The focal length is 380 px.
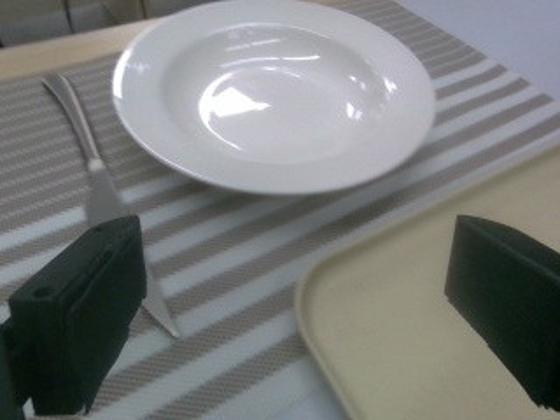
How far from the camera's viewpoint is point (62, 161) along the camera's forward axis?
0.757ft

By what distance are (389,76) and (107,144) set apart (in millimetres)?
199

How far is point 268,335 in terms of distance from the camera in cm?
18.1

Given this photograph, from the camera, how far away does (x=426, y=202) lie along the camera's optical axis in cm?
24.1

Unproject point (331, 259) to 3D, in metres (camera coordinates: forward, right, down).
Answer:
(0.201, 0.027, 0.026)

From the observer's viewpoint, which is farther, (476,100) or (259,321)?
(476,100)

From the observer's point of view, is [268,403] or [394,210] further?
[394,210]

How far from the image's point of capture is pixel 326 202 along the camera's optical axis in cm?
23.2

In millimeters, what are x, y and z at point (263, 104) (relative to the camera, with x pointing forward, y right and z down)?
(275, -12, -77)

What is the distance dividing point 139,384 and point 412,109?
21.9 cm

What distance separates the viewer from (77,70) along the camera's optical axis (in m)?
0.285

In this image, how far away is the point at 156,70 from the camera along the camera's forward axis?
0.253 meters

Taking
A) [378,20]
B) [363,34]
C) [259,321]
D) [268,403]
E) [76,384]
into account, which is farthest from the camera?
[378,20]

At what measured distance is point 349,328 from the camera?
186 mm

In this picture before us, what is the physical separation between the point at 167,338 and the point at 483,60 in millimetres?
348

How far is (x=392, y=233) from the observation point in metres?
0.217

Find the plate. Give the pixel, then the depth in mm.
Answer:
(273, 93), 283 mm

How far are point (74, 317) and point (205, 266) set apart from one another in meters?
0.137
